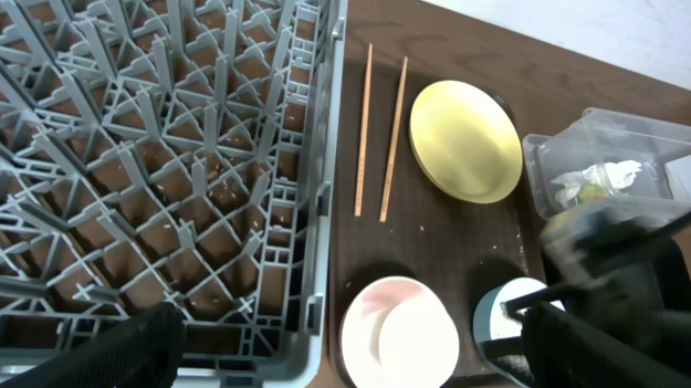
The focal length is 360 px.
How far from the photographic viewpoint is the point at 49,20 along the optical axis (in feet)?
1.20

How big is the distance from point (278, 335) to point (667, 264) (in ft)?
2.04

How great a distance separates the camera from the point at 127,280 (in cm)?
32.1

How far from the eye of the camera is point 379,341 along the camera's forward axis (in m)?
0.30

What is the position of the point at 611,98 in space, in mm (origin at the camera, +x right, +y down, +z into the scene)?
(520, -186, 689)

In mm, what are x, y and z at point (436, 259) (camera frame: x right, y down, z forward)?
(111, 80, 440)

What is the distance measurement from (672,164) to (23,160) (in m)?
0.94

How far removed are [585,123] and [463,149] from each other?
6.39 inches

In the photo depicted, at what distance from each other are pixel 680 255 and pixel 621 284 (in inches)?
20.68

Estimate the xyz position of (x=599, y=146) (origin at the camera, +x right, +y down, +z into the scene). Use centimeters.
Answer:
(33.5, -6.3, 46.6)

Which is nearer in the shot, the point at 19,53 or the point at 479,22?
the point at 19,53

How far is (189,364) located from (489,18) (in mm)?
671

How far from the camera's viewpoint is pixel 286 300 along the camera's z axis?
35.5 centimetres

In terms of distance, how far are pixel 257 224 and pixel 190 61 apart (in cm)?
19.5

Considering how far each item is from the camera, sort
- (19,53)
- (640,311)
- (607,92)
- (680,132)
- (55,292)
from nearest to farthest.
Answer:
(640,311) < (55,292) < (19,53) < (680,132) < (607,92)

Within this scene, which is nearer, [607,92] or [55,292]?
[55,292]

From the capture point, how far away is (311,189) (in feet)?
1.15

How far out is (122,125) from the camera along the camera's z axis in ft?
1.16

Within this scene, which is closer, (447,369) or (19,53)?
(447,369)

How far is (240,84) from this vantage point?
0.41 m

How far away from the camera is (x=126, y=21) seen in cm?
36.8

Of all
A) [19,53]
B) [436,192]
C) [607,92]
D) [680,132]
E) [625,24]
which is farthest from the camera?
[607,92]

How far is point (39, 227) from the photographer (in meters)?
0.30
